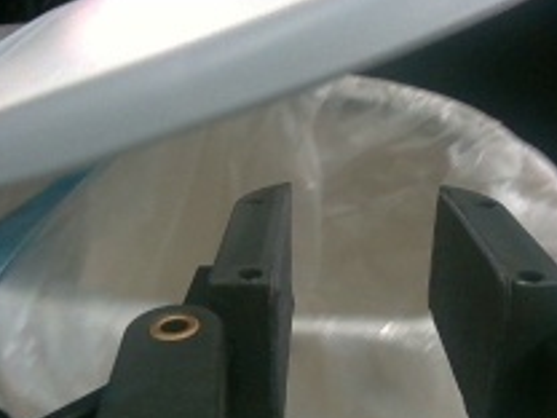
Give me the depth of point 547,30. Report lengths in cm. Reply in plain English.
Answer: The camera sees point 547,30 at a depth of 124.1 centimeters.
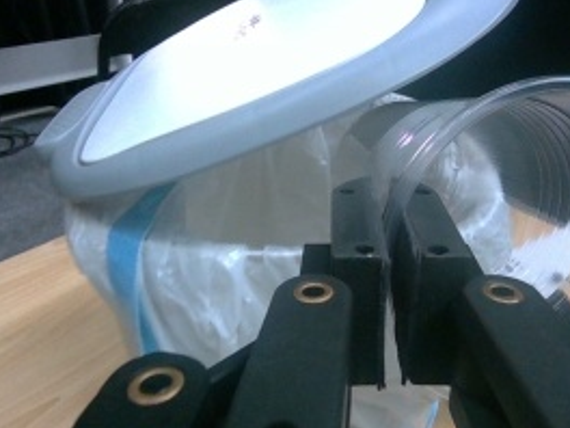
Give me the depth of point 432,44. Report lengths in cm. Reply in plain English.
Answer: The camera sees point 432,44 at a depth of 13.9 centimeters.
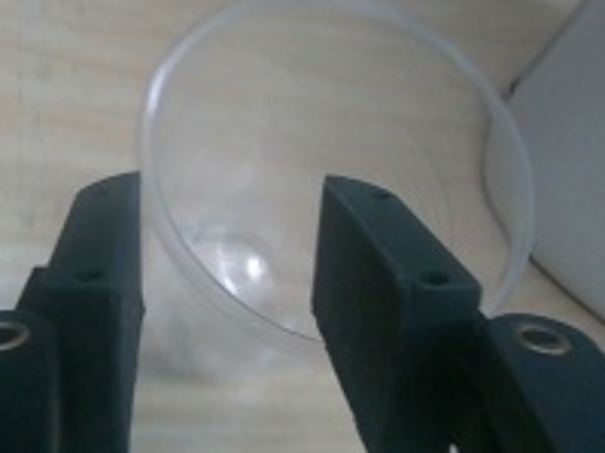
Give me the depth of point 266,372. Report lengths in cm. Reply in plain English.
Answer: The camera sees point 266,372 at a depth of 19.9 centimeters.
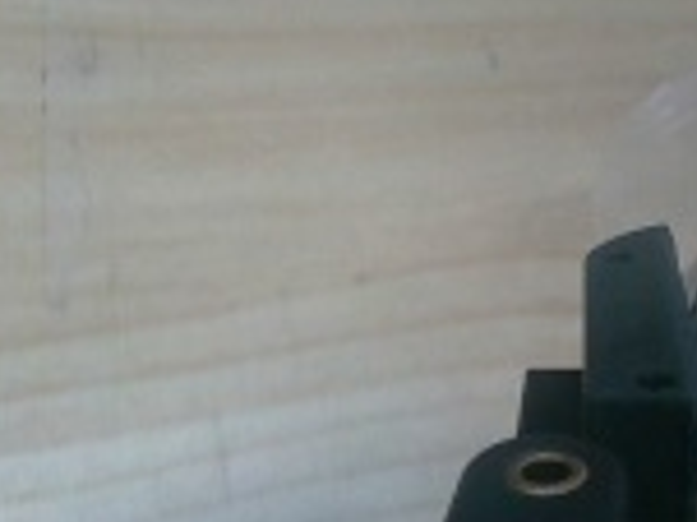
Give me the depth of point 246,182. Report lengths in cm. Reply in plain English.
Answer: The camera sees point 246,182 at a depth of 21.9 centimeters.
